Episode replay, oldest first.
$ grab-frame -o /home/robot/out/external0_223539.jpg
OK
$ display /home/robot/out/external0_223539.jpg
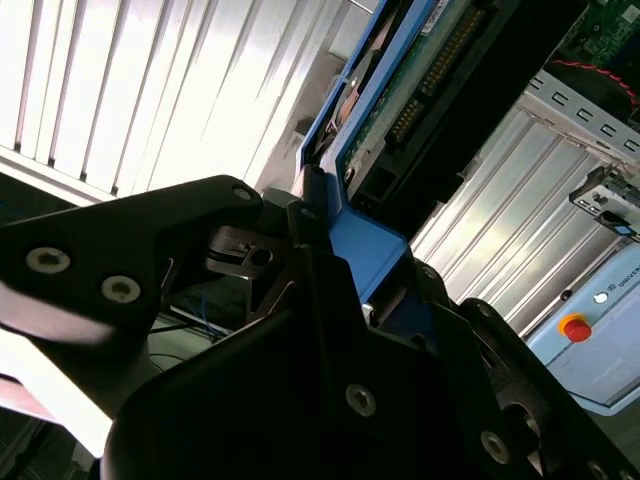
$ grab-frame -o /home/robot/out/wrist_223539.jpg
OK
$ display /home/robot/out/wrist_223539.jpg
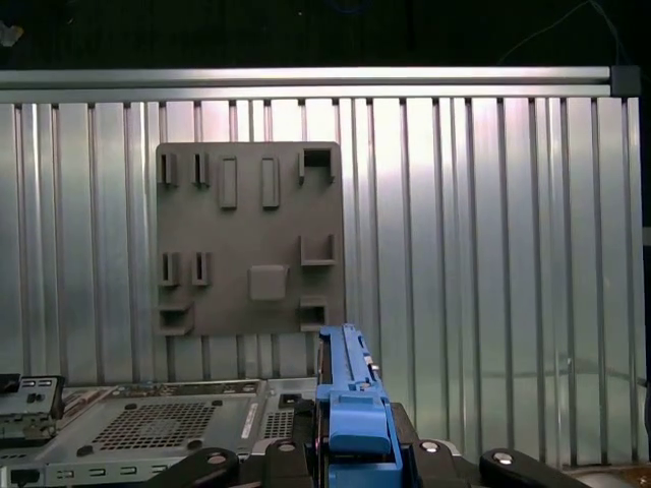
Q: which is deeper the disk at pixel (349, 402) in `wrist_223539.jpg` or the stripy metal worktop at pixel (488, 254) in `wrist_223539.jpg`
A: stripy metal worktop
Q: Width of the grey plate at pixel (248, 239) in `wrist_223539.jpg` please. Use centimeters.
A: 21
